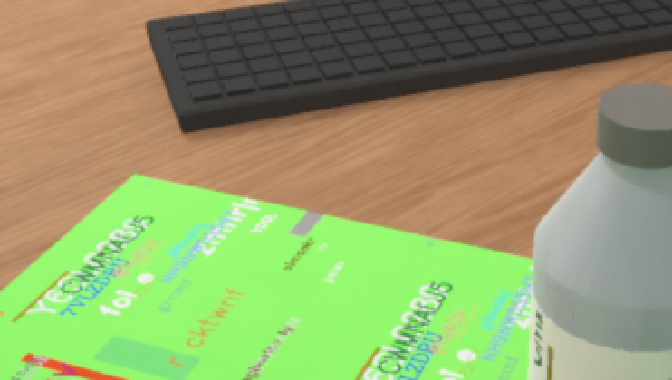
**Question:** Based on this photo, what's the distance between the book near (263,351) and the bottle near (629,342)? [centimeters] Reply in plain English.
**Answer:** Just about 19.5 cm.

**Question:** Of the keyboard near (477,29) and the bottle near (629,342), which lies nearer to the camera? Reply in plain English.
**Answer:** The bottle, I think.

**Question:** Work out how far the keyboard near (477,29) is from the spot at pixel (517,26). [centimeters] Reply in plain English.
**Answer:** My estimate is 2.5 cm.

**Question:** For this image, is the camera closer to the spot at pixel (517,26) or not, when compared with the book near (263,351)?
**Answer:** No

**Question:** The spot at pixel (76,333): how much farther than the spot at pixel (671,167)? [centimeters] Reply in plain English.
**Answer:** I'd say 18.2 cm.

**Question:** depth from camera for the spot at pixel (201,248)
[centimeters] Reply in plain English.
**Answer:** I'd estimate 59.4 cm.

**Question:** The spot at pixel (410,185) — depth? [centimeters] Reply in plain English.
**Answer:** It's 64.8 cm away.

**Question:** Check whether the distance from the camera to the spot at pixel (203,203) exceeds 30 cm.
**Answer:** Yes

